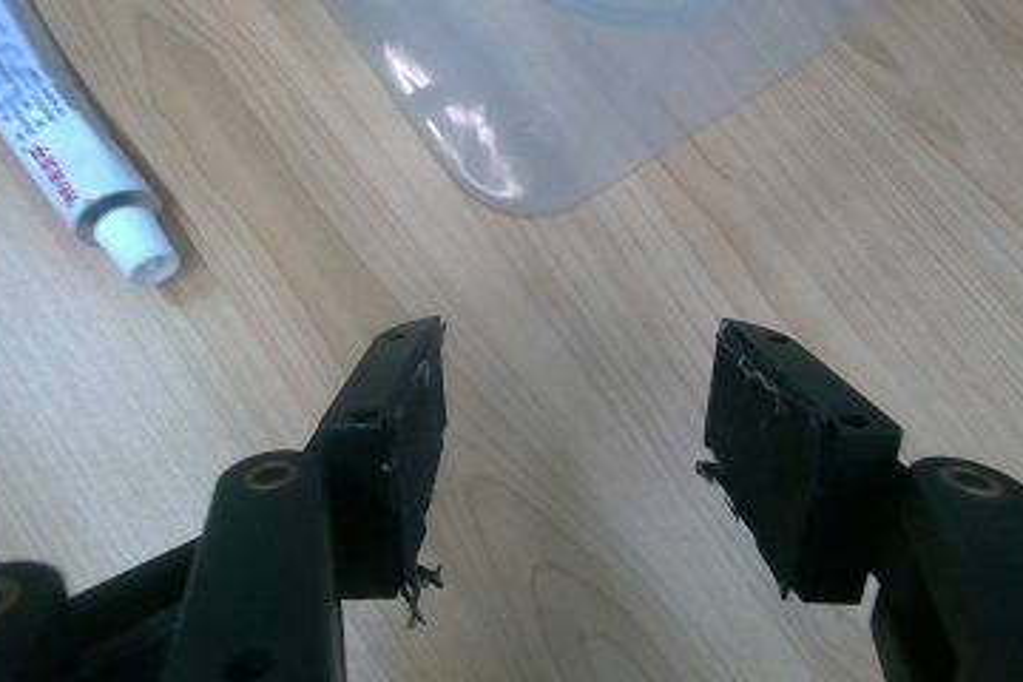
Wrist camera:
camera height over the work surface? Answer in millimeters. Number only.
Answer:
175
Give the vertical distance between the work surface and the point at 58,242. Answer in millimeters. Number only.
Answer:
0
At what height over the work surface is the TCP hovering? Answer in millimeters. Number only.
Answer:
68
